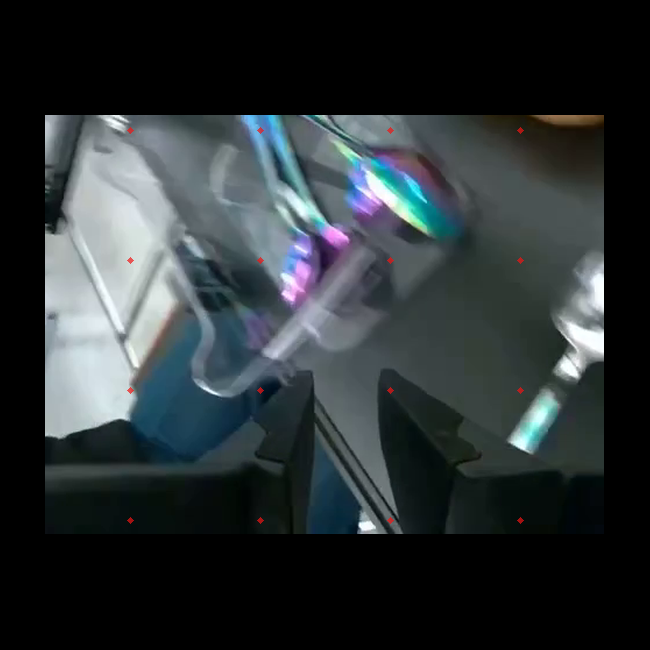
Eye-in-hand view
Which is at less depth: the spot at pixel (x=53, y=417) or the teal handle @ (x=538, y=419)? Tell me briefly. The nearer one is the teal handle @ (x=538, y=419).
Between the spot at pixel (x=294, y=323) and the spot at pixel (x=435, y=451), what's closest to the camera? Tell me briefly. That's the spot at pixel (x=435, y=451).
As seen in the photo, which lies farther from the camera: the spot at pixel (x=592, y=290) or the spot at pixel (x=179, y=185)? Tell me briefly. My answer is the spot at pixel (x=179, y=185).
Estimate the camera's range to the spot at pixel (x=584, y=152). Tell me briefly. 18.5 cm, roughly.
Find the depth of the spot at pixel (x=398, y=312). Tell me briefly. 25.3 cm from the camera.
